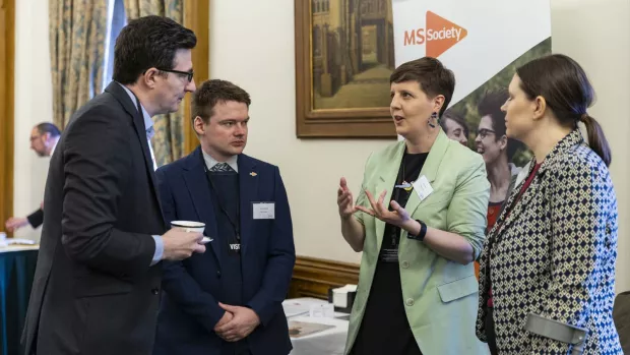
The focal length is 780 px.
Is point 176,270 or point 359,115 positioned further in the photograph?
point 359,115

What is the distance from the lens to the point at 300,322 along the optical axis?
141 inches

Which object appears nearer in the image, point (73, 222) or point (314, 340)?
point (73, 222)

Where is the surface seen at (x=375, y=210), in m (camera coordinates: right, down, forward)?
(0.18, 0.10, 2.38)

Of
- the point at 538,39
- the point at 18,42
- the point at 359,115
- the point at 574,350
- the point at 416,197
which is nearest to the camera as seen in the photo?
the point at 574,350

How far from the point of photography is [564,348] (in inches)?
71.1

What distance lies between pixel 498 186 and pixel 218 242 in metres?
1.25

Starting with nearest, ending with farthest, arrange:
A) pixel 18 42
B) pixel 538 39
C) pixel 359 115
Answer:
pixel 538 39, pixel 359 115, pixel 18 42

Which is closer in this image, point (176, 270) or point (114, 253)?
point (114, 253)

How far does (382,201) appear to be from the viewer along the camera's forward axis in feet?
7.88

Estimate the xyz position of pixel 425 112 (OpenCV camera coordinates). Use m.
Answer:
(0.37, -0.22, 2.59)

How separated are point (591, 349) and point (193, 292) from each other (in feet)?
4.38

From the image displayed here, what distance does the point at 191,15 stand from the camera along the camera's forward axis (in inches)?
207

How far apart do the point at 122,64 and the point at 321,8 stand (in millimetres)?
2436

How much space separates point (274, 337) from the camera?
9.13 feet

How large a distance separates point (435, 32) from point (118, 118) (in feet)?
5.98

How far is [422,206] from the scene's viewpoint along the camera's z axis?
8.28ft

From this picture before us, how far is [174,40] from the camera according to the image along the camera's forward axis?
2.23m

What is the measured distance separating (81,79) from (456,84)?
415 cm

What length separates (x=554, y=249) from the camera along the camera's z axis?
1.85m

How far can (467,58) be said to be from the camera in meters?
3.35

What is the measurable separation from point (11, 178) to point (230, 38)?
3.40 meters

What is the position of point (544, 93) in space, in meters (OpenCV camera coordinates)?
(0.59, -0.22, 1.99)
